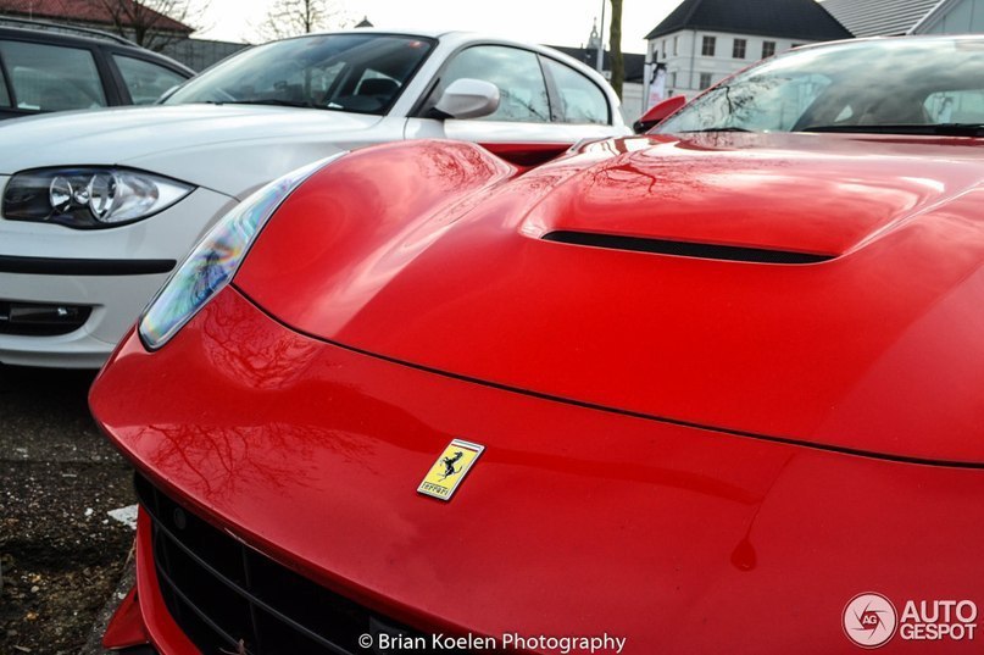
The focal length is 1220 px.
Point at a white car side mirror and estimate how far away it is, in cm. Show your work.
Position in the image: (468, 99)
Edge pixels: (434, 105), (498, 94)
Span in pixels = √((498 − 434)² + (105 − 94)²) = 65 px
Real span ≈ 22.7 cm
Depth = focal length × real span / span in pixels = 1220 × 22.7 / 65 = 426.1 cm
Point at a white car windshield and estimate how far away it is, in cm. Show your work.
Position in the image: (315, 75)
Edge pixels: (166, 101), (424, 57)
Span in pixels = √((424 − 166)² + (101 − 57)²) = 262 px
Real span ≈ 102.8 cm
Depth = focal length × real span / span in pixels = 1220 × 102.8 / 262 = 478.7 cm
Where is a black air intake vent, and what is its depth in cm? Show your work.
Position in the image: (689, 248)
Edge pixels: (543, 238), (833, 257)
Span in pixels = √((833 − 543)² + (257 − 238)²) = 291 px
Real span ≈ 55.0 cm
Depth = focal length × real span / span in pixels = 1220 × 55.0 / 291 = 230.6 cm
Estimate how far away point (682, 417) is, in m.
2.079
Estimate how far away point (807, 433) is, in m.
2.028
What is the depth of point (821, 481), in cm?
198.4
